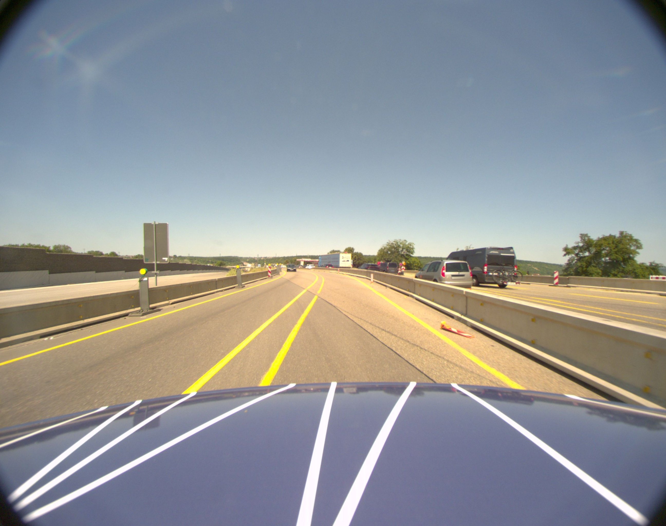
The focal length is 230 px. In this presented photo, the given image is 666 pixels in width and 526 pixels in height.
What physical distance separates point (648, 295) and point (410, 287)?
48.2 feet

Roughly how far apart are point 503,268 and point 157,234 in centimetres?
1855

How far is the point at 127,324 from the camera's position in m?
6.93

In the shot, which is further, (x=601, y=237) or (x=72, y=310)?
(x=601, y=237)

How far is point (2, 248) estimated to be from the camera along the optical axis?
27.1 metres

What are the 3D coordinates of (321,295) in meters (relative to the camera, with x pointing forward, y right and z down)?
(11.47, -0.65, 1.45)

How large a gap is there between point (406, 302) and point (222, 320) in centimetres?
659

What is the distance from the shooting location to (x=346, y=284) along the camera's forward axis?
56.3 ft

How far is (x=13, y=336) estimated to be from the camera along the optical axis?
15.9ft

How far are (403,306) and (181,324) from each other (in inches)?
281

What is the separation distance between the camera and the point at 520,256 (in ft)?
44.2

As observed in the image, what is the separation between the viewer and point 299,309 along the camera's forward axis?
26.7ft

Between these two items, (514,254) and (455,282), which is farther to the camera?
(514,254)

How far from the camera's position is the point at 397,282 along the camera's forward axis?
11.5 meters

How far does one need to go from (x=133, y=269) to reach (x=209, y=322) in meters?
66.2

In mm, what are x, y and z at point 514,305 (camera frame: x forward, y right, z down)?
(8591, 6607, 1456)

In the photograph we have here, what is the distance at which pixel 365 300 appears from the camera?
9877mm

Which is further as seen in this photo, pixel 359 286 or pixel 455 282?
pixel 359 286

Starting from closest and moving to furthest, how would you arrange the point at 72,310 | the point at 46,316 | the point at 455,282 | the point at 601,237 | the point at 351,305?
1. the point at 46,316
2. the point at 72,310
3. the point at 351,305
4. the point at 455,282
5. the point at 601,237

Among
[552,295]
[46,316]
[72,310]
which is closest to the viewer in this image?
[46,316]

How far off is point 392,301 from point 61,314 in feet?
32.4

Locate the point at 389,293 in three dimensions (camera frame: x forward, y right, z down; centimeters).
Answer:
(1216, 286, 143)

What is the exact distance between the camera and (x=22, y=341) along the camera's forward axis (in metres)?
4.95
